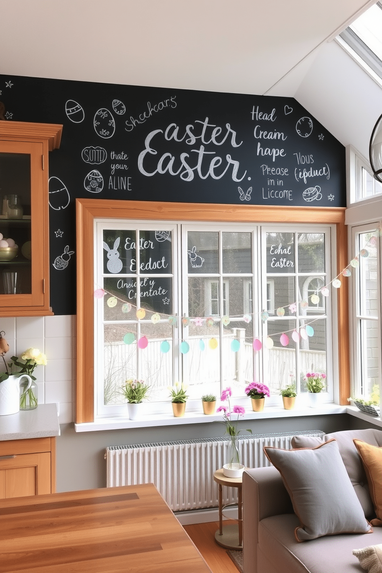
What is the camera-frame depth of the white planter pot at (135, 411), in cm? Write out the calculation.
Opposite edges: (135, 403), (135, 420)
Actual size parallel to the image plane ≈ 11.3 cm
Size in pixels = 420 - 403 = 17 px
Focal length ≈ 500 px
Distance = focal length · actual size / size in pixels = 500 · 11.3 / 17 = 332.4 cm
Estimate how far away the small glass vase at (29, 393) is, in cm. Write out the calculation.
Opposite edges: (24, 381), (24, 410)
Actual size parallel to the image plane ≈ 17.8 cm
Size in pixels = 410 - 381 = 29 px
Distance = focal length · actual size / size in pixels = 500 · 17.8 / 29 = 306.9 cm
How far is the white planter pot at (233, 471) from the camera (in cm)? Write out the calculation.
Opposite edges: (222, 469), (244, 469)
Actual size parallel to the image plane ≈ 14.0 cm
Size in pixels = 244 - 222 = 22 px
Distance = focal length · actual size / size in pixels = 500 · 14.0 / 22 = 318.2 cm
